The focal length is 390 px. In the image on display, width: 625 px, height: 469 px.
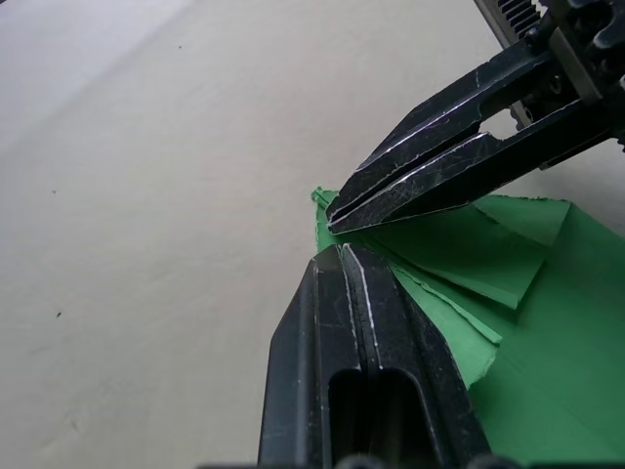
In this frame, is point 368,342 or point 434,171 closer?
point 368,342

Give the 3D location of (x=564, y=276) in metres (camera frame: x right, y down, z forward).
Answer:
(0.072, 0.012, 0.109)

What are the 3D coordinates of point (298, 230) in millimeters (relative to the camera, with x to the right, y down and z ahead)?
(-4, -1, 119)

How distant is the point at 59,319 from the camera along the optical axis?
10.4cm

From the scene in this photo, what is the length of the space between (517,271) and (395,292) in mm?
56

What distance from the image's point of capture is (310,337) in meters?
0.06

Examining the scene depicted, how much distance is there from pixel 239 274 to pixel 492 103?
0.08 meters

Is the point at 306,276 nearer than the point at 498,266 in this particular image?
Yes

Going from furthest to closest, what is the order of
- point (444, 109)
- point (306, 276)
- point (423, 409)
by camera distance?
point (444, 109), point (306, 276), point (423, 409)

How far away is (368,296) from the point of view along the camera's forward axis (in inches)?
2.71

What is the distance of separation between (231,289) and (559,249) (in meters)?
0.10

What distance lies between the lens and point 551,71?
96 mm

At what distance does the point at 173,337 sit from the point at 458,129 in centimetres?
9.3

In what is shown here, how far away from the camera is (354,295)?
0.07 meters

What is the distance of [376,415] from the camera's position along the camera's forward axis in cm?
6.0

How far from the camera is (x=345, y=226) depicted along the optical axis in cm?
11.2

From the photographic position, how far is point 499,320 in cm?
10.2

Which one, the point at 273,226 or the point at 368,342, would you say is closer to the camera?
the point at 368,342

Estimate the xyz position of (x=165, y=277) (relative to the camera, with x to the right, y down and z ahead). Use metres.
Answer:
(-0.043, 0.013, 0.111)

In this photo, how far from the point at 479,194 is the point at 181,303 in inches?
3.36

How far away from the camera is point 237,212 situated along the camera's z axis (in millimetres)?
122

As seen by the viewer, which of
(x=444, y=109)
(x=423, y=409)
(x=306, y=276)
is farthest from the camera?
(x=444, y=109)

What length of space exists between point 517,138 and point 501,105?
1.3 centimetres
